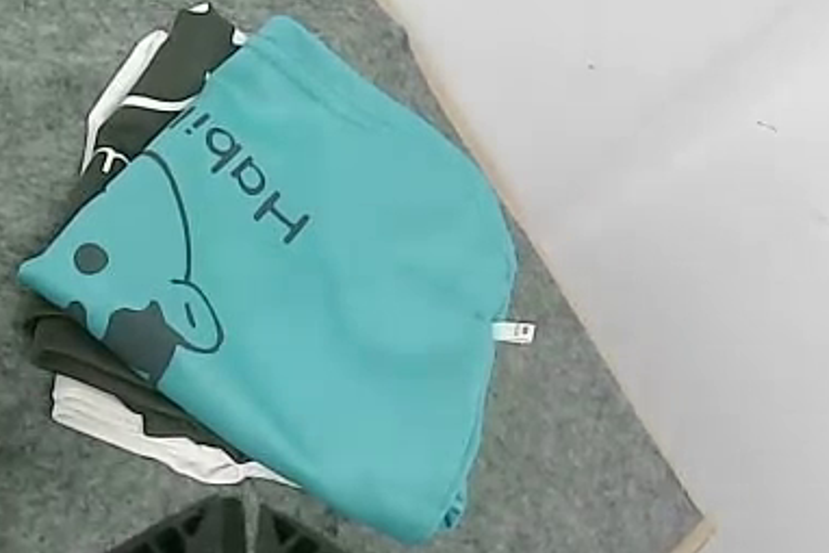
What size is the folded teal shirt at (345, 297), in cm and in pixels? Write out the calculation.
Actual span ≈ 13.9 cm
Opposite edges: (152, 145), (483, 405)
Span in the image = sqrt((483 - 152)^2 + (405 - 145)^2) = 421 px
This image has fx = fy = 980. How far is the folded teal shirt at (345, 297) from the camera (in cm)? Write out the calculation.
Distance = focal length * actual span / span in the image = 980 * 13.9 / 421 = 32.4 cm
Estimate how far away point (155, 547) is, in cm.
12.0
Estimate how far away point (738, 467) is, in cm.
51.7
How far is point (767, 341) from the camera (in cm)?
48.1
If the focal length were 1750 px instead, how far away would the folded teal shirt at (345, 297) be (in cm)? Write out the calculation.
Distance = focal length * actual span / span in the image = 1750 * 13.9 / 421 = 57.8 cm
